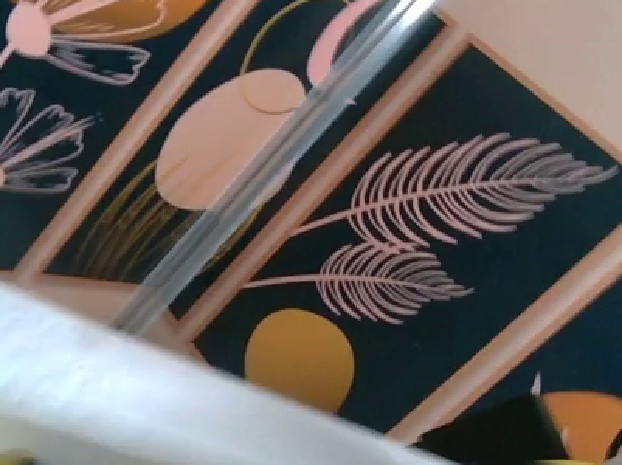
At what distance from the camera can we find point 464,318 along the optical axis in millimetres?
812

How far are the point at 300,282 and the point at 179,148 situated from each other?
0.27 metres

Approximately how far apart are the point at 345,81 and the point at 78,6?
0.43m

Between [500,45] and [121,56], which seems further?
[500,45]

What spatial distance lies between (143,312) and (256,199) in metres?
0.27

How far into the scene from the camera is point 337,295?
2.930ft

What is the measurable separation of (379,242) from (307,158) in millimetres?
174

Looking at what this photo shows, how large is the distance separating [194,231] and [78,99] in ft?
1.18

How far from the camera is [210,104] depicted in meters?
0.79

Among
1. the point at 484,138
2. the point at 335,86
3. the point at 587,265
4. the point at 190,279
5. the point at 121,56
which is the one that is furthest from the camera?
the point at 190,279

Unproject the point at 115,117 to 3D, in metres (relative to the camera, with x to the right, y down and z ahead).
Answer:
(-0.224, -0.132, 0.699)

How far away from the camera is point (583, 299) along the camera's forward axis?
754 millimetres

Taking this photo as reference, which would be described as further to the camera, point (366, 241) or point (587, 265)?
point (366, 241)

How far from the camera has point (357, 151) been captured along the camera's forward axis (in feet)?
2.98

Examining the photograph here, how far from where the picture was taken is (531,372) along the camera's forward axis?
30.23 inches

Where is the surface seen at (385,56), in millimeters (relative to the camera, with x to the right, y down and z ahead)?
(106, -252, 901)

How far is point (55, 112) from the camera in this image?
638 mm

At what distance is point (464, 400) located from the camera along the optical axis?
2.612 ft

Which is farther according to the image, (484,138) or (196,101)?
(484,138)

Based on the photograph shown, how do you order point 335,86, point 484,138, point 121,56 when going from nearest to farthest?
point 121,56 → point 484,138 → point 335,86

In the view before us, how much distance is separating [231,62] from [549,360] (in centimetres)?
53.6

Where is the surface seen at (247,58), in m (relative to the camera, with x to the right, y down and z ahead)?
(-0.080, -0.217, 0.774)

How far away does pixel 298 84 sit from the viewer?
88.1cm
